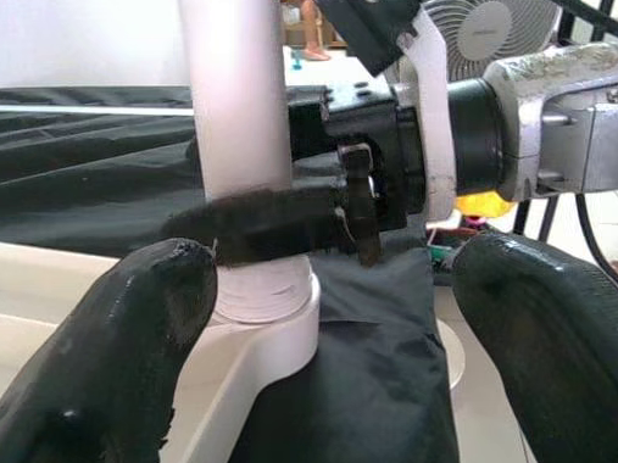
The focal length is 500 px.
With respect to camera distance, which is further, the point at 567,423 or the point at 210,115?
the point at 210,115

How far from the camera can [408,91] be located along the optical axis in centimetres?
18.6

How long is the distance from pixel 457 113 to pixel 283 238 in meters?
0.081

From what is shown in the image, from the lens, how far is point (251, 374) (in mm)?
215

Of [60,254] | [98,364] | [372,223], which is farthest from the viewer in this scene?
[60,254]

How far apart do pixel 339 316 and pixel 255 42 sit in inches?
6.05

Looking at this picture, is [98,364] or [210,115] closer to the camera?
[98,364]

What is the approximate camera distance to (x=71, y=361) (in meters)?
0.060

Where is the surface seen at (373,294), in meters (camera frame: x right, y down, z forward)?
(0.037, 0.037, 0.291)

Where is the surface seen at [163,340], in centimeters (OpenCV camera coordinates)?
(-2.2, 1.7, 7.5)

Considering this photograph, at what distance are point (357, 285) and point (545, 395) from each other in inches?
8.95

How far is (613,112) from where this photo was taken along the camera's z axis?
0.182 metres

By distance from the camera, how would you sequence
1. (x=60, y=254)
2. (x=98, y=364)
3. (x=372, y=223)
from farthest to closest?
(x=60, y=254) > (x=372, y=223) > (x=98, y=364)

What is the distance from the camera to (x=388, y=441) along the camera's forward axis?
20.5cm

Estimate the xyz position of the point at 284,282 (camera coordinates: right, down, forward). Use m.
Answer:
(-0.011, 0.022, 0.212)

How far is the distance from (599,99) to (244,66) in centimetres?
12.9

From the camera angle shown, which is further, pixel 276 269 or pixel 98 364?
pixel 276 269

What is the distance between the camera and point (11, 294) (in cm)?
27.3

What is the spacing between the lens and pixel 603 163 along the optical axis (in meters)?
0.190

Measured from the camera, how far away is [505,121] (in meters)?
0.192

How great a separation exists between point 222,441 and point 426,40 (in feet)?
0.534

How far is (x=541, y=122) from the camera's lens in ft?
0.612

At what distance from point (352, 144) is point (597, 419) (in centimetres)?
13.8
